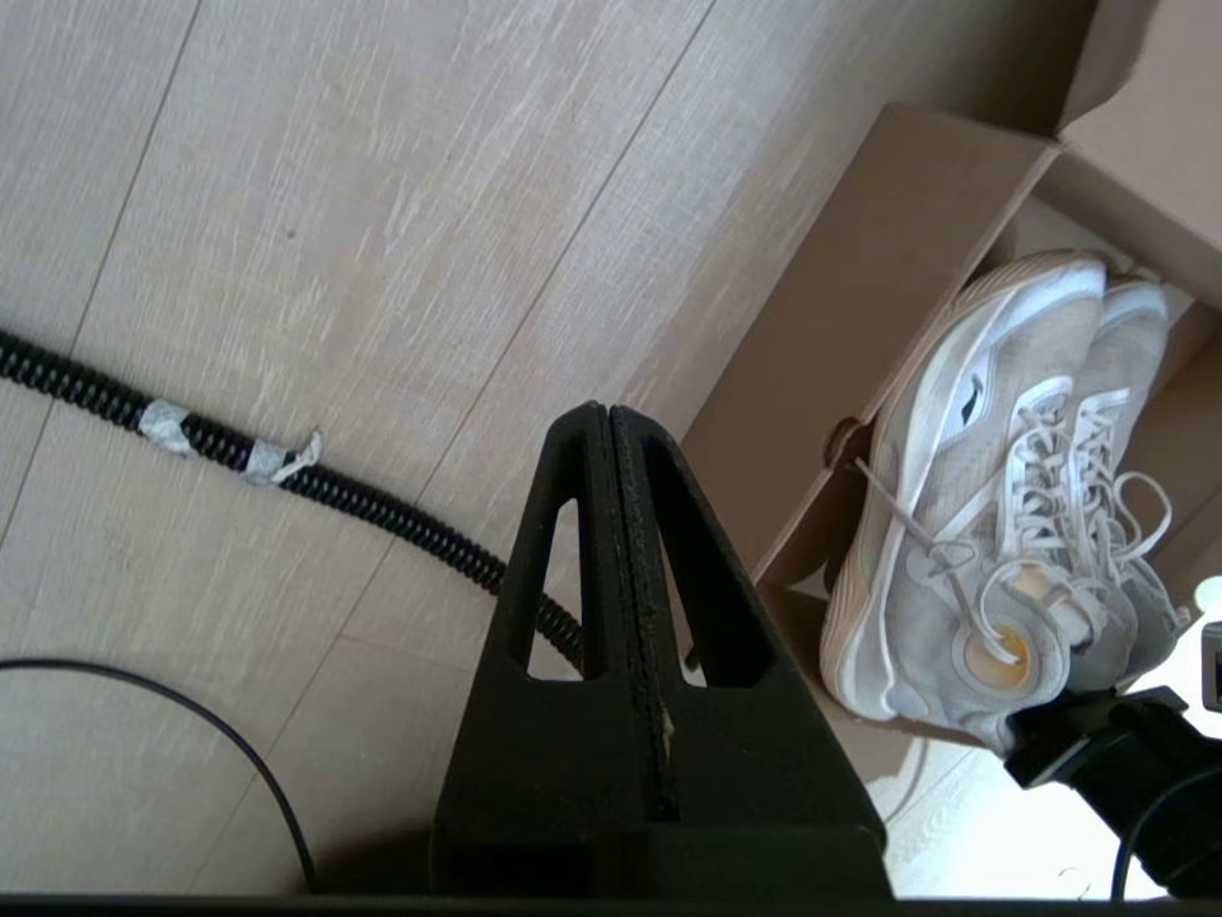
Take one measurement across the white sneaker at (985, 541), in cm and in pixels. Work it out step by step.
Actual size ≈ 27.0 cm
Edges: (939, 725), (1058, 254)
Apparent size = √((1058 - 939)² + (725 - 254)²) = 486 px
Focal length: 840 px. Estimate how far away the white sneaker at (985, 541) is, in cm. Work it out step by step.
Distance = focal length · actual size / apparent size = 840 · 27.0 / 486 = 46.7 cm
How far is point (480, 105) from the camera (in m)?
0.404
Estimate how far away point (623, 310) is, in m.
0.476
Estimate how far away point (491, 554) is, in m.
0.545
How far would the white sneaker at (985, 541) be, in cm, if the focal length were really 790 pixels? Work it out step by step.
Distance = focal length · actual size / apparent size = 790 · 27.0 / 486 = 43.9 cm
